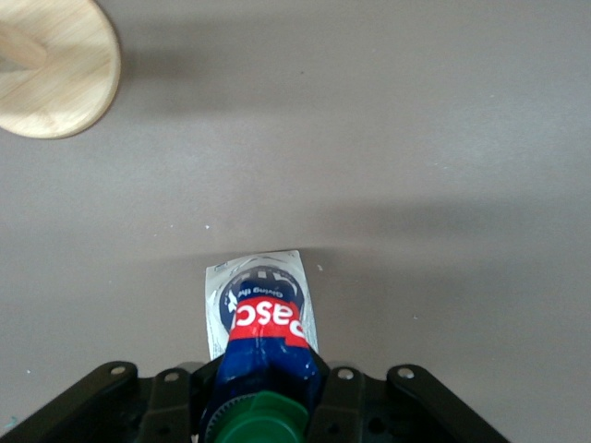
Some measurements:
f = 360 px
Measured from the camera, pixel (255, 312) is 12.7 centimeters away.
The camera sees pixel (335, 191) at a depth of 30.1 centimeters.
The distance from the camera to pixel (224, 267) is 29.9 centimeters.
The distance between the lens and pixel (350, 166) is 29.8 centimeters.
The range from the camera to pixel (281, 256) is 30.1 centimeters.
